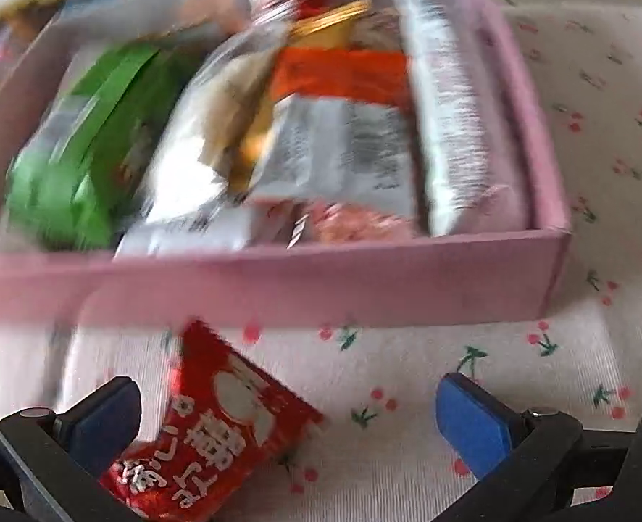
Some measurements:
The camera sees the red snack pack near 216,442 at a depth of 5.3 in.
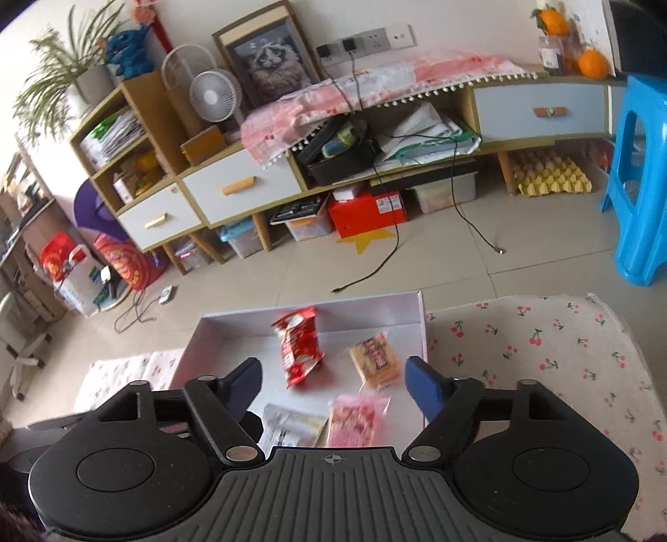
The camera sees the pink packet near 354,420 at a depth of 8.7 in.
